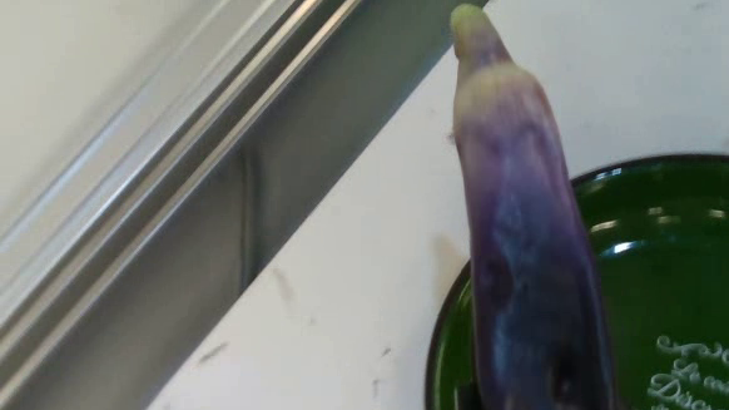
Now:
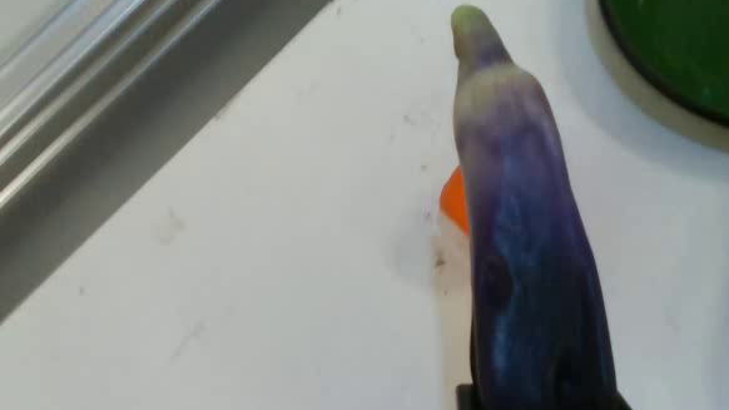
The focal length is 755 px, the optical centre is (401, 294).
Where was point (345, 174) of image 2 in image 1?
out of view
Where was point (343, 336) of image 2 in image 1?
out of view
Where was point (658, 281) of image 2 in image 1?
out of view
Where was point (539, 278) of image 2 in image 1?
moved
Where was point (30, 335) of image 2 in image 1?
out of view
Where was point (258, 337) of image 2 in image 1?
out of view
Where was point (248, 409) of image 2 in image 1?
out of view
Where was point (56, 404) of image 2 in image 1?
out of view
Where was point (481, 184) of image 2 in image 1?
moved
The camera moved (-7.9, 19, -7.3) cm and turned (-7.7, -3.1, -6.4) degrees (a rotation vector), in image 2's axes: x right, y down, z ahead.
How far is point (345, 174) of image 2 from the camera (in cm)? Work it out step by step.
Match in image 1: out of view, so can't triangulate
Estimated depth: about 45.6 cm
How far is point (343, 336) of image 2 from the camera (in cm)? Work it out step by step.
Match in image 1: out of view, so can't triangulate
Estimated depth: about 42.6 cm
